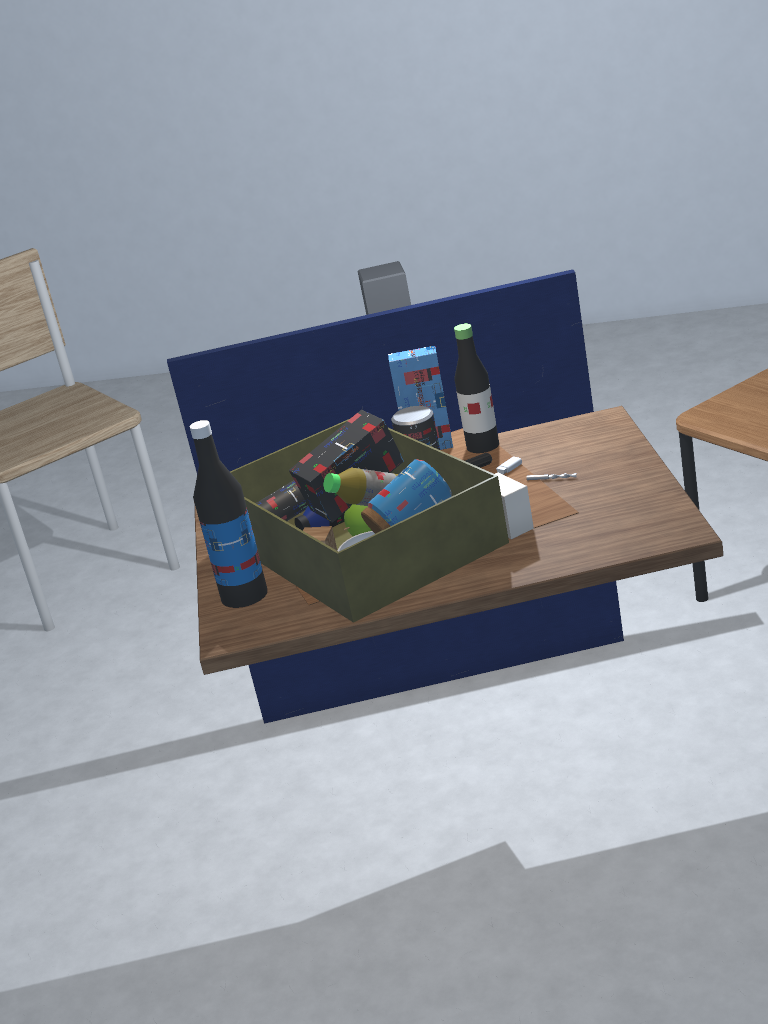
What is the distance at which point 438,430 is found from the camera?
2.71 meters

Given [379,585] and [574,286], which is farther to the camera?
[574,286]

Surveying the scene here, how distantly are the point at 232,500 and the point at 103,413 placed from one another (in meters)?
1.73

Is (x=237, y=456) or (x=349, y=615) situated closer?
(x=349, y=615)

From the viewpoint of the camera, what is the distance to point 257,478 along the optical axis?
2.55 meters

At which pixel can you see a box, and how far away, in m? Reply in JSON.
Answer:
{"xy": [421, 387], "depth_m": 2.669}

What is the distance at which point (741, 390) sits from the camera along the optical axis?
331.8cm

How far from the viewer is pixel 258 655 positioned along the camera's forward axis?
7.355 feet

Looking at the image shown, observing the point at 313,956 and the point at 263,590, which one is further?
the point at 313,956

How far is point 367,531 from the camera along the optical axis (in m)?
2.41

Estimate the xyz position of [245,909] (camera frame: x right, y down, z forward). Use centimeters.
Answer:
(-25.9, 74.3, 279.7)

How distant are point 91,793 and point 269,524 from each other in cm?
112.5

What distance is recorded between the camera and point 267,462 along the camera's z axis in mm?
2549

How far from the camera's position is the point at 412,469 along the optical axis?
2.33 meters

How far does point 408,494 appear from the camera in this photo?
90.91 inches

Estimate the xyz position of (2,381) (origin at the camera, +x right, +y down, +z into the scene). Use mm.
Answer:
(-1421, -486, 5576)

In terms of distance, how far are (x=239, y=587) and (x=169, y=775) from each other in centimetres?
102.3

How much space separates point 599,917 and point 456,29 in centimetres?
306.5
